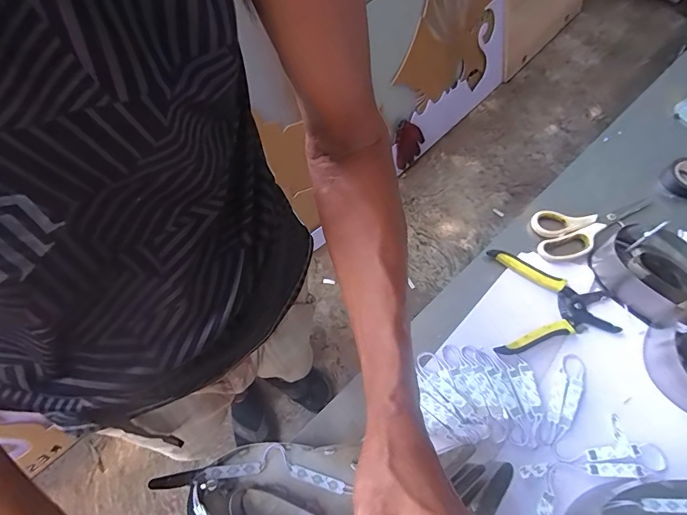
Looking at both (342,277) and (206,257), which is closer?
(206,257)

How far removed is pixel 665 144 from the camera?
2.213 ft

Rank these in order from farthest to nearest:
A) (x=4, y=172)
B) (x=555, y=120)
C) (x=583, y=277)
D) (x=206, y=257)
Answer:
(x=555, y=120) → (x=583, y=277) → (x=206, y=257) → (x=4, y=172)

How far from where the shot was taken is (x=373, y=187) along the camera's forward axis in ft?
1.13

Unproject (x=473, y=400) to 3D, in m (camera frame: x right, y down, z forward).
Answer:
(0.147, 0.164, 0.487)

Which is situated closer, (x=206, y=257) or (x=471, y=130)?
(x=206, y=257)

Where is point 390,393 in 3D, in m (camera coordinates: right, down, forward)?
(0.034, 0.099, 0.308)

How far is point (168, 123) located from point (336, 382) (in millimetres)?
1151

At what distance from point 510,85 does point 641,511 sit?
173.5 centimetres

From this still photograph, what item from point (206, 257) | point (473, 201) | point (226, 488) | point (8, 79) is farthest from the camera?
point (473, 201)

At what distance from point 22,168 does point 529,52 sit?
7.050 ft

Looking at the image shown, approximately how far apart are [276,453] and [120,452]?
982mm

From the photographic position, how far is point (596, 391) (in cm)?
50.4

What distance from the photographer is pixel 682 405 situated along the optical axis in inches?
19.44

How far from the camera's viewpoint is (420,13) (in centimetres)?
128.6

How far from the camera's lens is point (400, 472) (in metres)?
0.28

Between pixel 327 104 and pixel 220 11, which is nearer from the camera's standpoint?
pixel 220 11

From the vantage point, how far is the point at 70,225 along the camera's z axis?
219 mm

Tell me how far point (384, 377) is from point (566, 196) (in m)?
0.46

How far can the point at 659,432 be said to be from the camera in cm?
48.9

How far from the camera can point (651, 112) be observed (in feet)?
2.27

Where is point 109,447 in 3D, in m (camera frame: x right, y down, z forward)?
(-0.681, 0.552, 1.179)

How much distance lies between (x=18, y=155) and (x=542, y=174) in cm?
175.5
